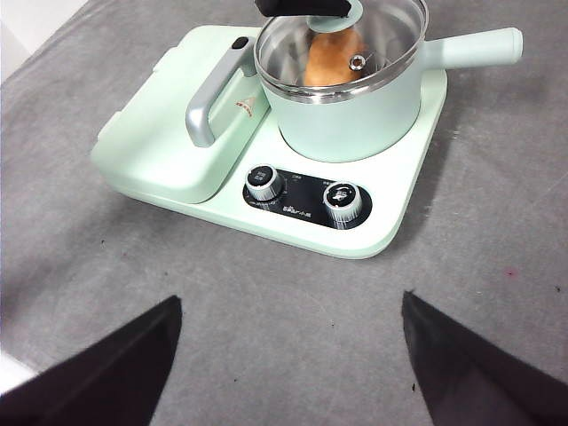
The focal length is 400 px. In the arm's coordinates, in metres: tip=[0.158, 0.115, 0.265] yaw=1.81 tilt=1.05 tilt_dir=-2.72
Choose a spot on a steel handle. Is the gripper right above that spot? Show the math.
Steel handle: at (240, 57)
Spot straight below the gripper: below the picture
Error right in the picture ≈ -0.089 m
Error up in the picture ≈ 0.334 m
Picture right, in the arm's axes = (cos(yaw), sin(yaw)) = (cos(1.81), sin(1.81)) = (-0.237, 0.972)
Picture up, in the arm's axes = (-sin(yaw), cos(yaw)) = (-0.972, -0.237)
Move = error right × picture right + error up × picture up = -0.089 × (-0.237, 0.972) + 0.334 × (-0.972, -0.237) = (-0.304, -0.166) m
New position = tip + move = (0.158, 0.115) + (-0.304, -0.166) = (-0.146, -0.051) m
Distance to move = √((-0.304)² + (-0.166)²) = 0.346 m
Lined up (within 0.02 m)? 0.346 ≥ 0.02, so no
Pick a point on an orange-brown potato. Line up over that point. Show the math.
Orange-brown potato: at (332, 49)
Spot straight below the gripper: below the picture
Error right in the picture ≈ 0.009 m
Error up in the picture ≈ 0.288 m
Picture right, in the arm's axes = (cos(yaw), sin(yaw)) = (cos(1.81), sin(1.81)) = (-0.237, 0.972)
Picture up, in the arm's axes = (-sin(yaw), cos(yaw)) = (-0.972, -0.237)
Move = error right × picture right + error up × picture up = 0.009 × (-0.237, 0.972) + 0.288 × (-0.972, -0.237) = (-0.282, -0.060) m
New position = tip + move = (0.158, 0.115) + (-0.282, -0.060) = (-0.124, 0.055) m
Distance to move = √((-0.282)² + (-0.060)²) = 0.288 m
Already lined up (within 0.02 m)? 0.288 ≥ 0.02, so no
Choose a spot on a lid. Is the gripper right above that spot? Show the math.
Lid: at (314, 59)
Spot straight below the gripper: below the picture
Error right in the picture ≈ -0.008 m
Error up in the picture ≈ 0.282 m
Picture right, in the arm's axes = (cos(yaw), sin(yaw)) = (cos(1.81), sin(1.81)) = (-0.237, 0.972)
Picture up, in the arm's axes = (-sin(yaw), cos(yaw)) = (-0.972, -0.237)
Move = error right × picture right + error up × picture up = -0.008 × (-0.237, 0.972) + 0.282 × (-0.972, -0.237) = (-0.272, -0.075) m
New position = tip + move = (0.158, 0.115) + (-0.272, -0.075) = (-0.114, 0.040) m
Distance to move = √((-0.272)² + (-0.075)²) = 0.282 m
Lined up (within 0.02 m)? 0.282 ≥ 0.02, so no
